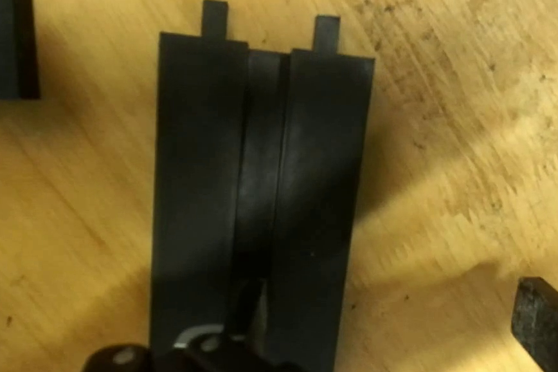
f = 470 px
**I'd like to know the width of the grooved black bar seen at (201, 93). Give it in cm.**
Around 2.6 cm.

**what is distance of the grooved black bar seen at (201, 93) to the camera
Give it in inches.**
Around 5.8 in.

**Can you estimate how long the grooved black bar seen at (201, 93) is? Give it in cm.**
Around 9.4 cm.

